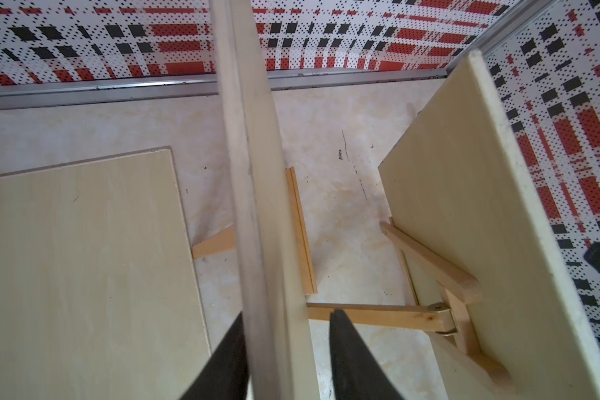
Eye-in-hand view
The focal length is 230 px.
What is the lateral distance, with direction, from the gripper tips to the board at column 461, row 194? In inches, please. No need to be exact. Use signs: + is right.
5
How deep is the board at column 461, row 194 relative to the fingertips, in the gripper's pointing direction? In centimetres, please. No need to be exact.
10
